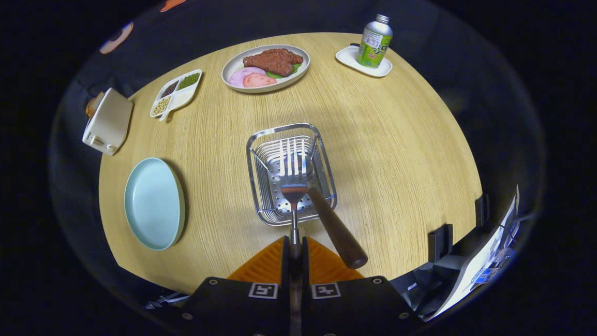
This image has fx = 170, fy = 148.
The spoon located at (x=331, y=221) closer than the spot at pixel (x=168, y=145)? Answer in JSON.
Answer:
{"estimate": true}
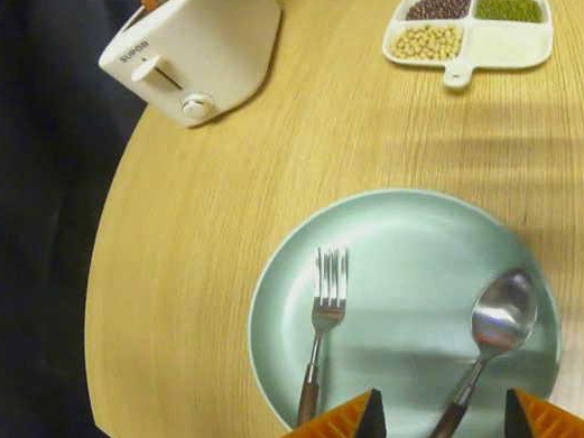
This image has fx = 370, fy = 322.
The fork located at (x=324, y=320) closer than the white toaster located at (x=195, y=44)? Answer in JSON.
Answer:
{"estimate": true}
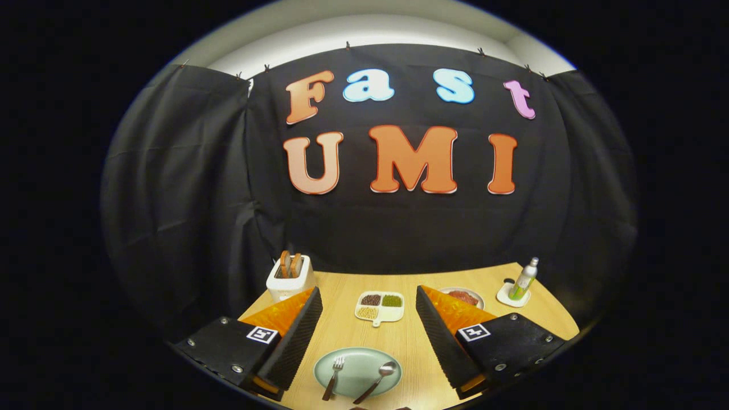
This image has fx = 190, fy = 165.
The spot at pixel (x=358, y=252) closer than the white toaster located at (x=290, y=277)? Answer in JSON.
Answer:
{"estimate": false}
